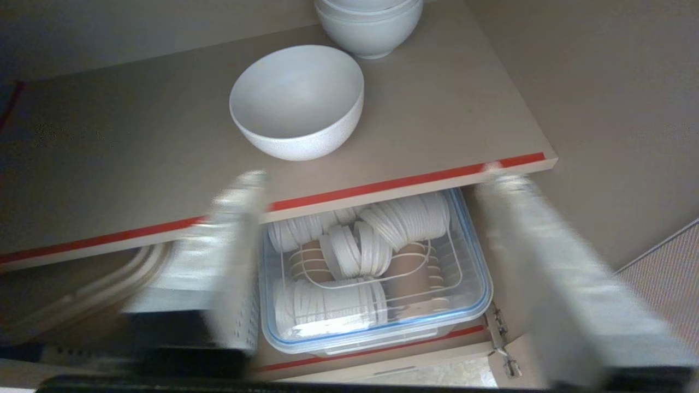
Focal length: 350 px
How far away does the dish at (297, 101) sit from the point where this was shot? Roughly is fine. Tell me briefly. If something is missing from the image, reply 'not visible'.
Roughly 14 inches from the viewpoint.
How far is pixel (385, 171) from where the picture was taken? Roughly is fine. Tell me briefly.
13 inches or so.
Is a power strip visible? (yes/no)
no
